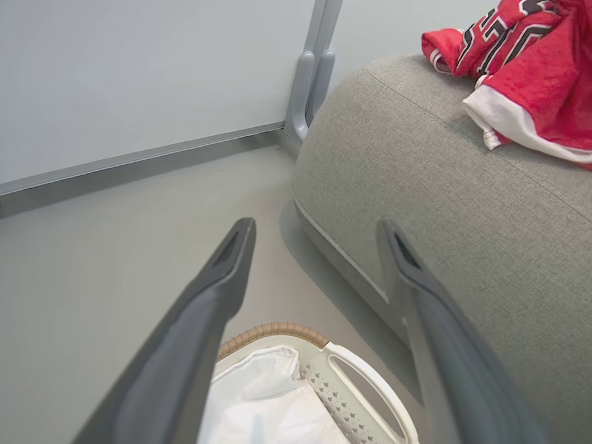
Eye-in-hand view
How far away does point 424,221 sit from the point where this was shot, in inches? 12.2 inches
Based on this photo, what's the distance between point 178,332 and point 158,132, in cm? 53.6 centimeters
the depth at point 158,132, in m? 0.524 meters
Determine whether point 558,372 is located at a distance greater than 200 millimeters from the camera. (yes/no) yes
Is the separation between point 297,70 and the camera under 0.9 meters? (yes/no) yes
